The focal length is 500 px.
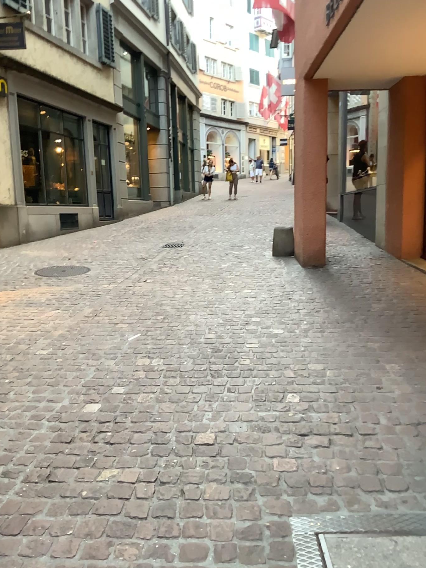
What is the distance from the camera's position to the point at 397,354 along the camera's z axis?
3.31 metres

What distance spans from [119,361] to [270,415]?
127 cm

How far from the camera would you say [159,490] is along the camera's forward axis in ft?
6.71

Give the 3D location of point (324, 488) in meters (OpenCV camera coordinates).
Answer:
(0.45, 0.82, 2.03)

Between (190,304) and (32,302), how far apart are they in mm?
1603

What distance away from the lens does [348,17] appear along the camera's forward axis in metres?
3.91

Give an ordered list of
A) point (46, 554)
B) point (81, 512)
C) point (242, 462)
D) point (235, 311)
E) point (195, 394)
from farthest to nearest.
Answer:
point (235, 311) > point (195, 394) > point (242, 462) > point (81, 512) > point (46, 554)

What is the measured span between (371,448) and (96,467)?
1242mm

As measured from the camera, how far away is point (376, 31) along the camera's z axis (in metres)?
4.35

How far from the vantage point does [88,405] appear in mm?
2817

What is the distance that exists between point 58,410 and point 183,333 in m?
1.38

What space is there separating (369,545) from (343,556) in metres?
0.11

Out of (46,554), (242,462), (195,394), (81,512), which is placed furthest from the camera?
(195,394)

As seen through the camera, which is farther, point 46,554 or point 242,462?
point 242,462

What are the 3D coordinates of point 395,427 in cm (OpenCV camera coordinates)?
(88, 69, 243)

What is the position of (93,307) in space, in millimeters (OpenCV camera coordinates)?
(-1133, 220, 4764)

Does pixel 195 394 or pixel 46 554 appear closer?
pixel 46 554

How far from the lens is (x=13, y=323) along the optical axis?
14.4 feet

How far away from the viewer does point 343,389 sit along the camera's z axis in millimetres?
2856

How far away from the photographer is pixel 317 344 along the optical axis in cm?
357

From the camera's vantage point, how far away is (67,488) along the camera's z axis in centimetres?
209

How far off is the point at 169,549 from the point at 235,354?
1833mm

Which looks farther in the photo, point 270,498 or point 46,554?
point 270,498
